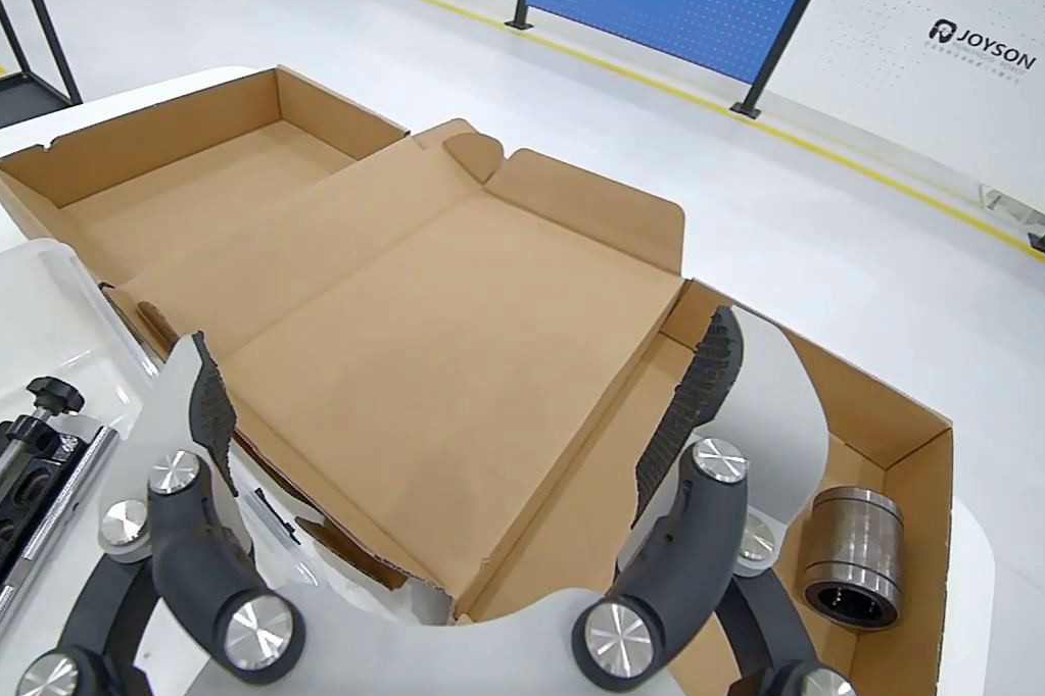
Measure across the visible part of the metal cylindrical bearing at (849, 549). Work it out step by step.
Actual size ≈ 8.2 cm
Edges: (848, 626), (851, 485)
Apparent size = √((851 - 848)² + (626 - 485)²) = 141 px
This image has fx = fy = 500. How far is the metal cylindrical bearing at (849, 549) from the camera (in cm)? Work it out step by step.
Depth = focal length · actual size / apparent size = 500 · 8.2 / 141 = 29.1 cm
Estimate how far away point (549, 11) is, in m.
2.719
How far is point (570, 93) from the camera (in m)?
2.324
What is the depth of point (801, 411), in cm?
8.5
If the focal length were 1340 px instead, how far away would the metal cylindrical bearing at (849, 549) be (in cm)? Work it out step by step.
Depth = focal length · actual size / apparent size = 1340 · 8.2 / 141 = 77.9 cm
